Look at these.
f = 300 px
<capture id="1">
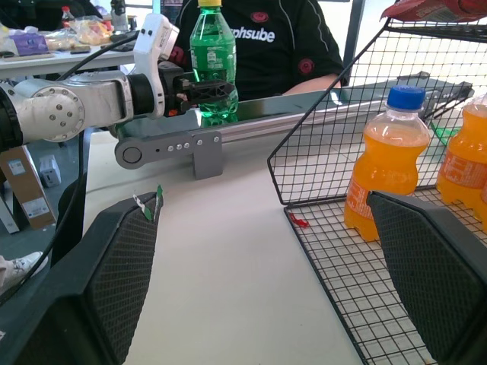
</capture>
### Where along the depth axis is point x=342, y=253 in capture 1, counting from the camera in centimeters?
30.8 centimetres

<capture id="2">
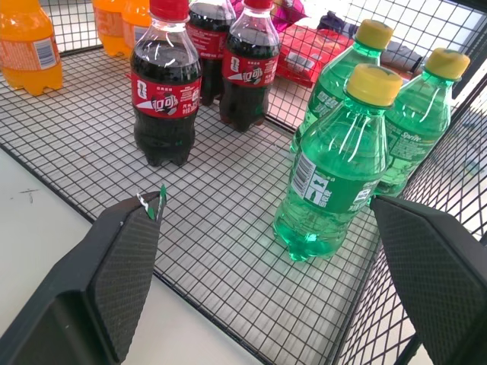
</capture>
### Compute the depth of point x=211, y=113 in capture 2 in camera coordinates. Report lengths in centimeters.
41.2 centimetres

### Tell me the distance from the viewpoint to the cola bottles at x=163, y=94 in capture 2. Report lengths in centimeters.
25.4 centimetres

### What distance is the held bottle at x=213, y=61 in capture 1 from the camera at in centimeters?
40.4 centimetres

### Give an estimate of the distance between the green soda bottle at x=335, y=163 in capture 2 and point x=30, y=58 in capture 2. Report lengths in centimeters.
34.3 centimetres

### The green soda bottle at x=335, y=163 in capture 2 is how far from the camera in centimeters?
19.3 centimetres

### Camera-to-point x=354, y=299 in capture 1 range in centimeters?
26.2 centimetres

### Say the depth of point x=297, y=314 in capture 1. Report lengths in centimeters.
25.1 centimetres

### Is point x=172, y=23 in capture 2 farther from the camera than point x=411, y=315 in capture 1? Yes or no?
yes

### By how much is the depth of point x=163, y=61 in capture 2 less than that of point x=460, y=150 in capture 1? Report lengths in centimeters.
9.5 centimetres

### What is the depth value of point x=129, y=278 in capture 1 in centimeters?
7.1 centimetres

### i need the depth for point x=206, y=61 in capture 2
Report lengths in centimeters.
35.3 centimetres

